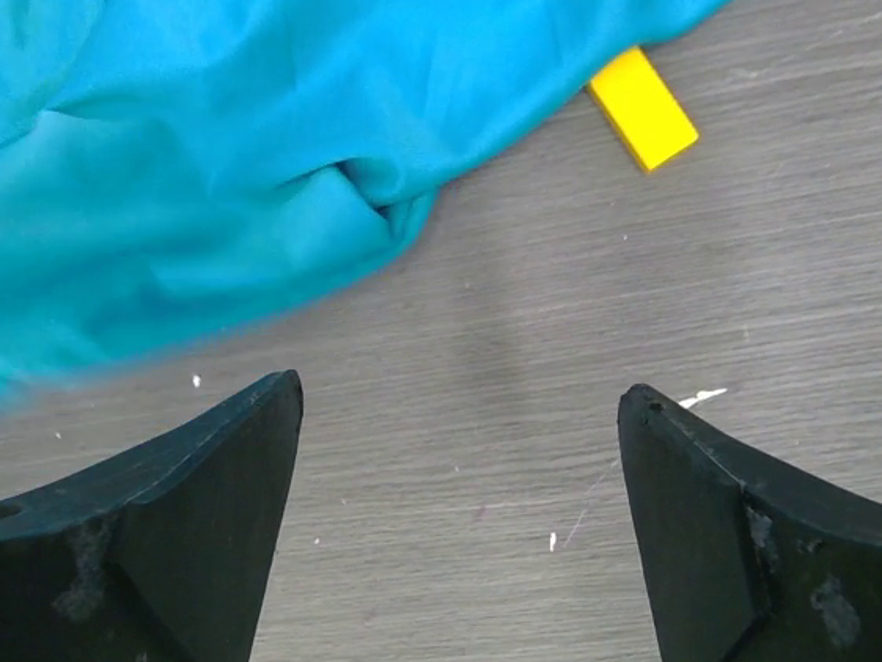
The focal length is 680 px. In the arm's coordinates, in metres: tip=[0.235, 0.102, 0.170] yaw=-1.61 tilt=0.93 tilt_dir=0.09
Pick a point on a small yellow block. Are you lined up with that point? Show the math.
Small yellow block: pixel (629, 90)
Spot straight below the gripper: (522, 372)
Offset right in the image ≈ 0.047 m
Offset up in the image ≈ 0.122 m
Image right, in the arm's axes = (cos(yaw), sin(yaw)) = (cos(-1.61), sin(-1.61)) = (-0.039, -0.999)
Image up, in the arm's axes = (-sin(yaw), cos(yaw)) = (0.999, -0.039)
Move = offset right · image right + offset up · image up = 0.047 · (-0.039, -0.999) + 0.122 · (0.999, -0.039) = (0.120, -0.052) m
Target = tip + move = (0.235, 0.102) + (0.120, -0.052) = (0.355, 0.050) m
Length of the move = √(0.120² + (-0.052)²) = 0.131 m
Lined up (within 0.02 m)? 0.131 ≥ 0.02, so no
